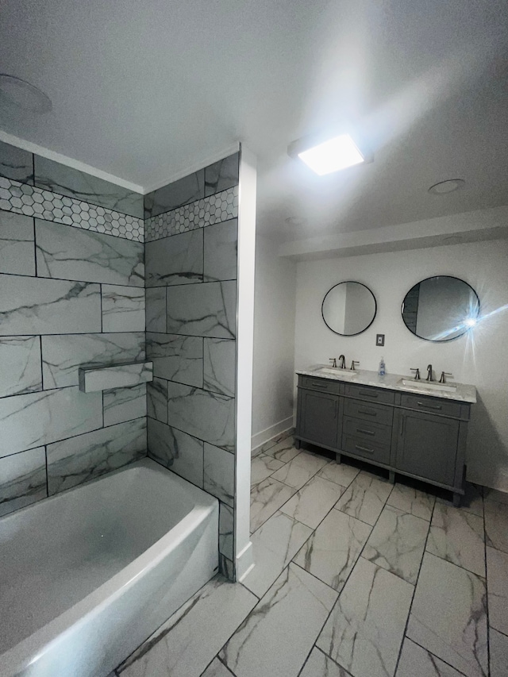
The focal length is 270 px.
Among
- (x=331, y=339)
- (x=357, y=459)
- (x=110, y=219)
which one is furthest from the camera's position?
(x=331, y=339)

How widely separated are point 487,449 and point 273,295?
254 cm

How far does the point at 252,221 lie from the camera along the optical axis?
1.52 m

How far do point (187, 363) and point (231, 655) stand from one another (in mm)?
1394

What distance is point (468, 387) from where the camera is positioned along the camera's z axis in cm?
246

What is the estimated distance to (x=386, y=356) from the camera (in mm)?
2975

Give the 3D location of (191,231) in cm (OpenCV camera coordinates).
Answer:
(-38, -65, 165)

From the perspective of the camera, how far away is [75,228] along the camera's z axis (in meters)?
1.64

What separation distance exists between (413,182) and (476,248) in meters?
1.29

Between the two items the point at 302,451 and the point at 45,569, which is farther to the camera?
the point at 302,451

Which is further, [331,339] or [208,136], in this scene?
[331,339]

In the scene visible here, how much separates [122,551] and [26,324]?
4.71 ft

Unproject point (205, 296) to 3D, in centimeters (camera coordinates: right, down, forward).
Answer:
(-28, -25, 159)

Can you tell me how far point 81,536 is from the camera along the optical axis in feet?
5.26

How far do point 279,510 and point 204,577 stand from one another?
30.5 inches

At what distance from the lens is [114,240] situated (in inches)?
71.9

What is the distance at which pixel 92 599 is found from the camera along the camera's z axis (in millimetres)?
1066

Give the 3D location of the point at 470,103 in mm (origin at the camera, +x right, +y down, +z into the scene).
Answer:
(846, -919, 1063)

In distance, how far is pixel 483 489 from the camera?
246 centimetres

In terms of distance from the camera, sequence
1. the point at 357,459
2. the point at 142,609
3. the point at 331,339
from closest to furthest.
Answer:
the point at 142,609
the point at 357,459
the point at 331,339

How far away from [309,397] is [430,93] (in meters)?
2.49

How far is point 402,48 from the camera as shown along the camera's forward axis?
0.86 metres

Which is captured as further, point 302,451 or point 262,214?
point 302,451
